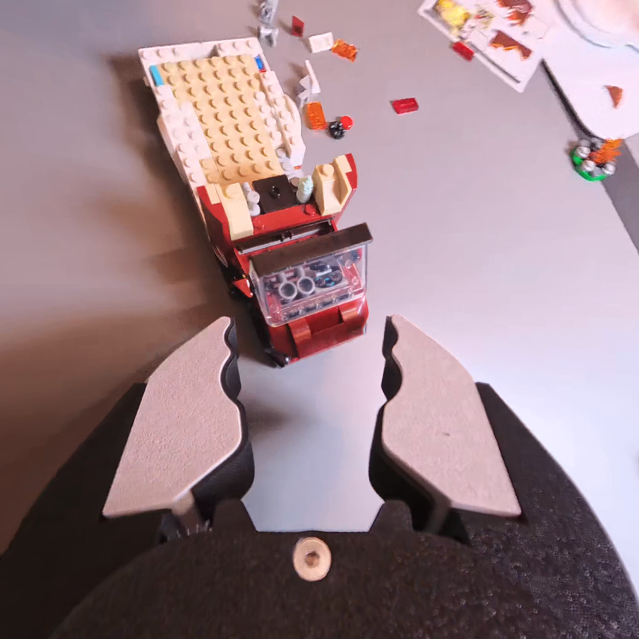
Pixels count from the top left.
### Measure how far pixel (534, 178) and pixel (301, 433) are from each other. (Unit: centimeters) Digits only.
24.5

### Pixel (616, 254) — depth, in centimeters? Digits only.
24.3

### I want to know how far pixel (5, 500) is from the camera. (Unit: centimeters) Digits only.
12.7

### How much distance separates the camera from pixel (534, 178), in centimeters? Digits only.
24.0

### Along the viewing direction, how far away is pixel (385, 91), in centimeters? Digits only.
22.6

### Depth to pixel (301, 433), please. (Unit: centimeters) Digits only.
16.2

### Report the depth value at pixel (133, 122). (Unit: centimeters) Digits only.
18.0

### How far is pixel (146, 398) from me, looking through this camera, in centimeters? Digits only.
8.2

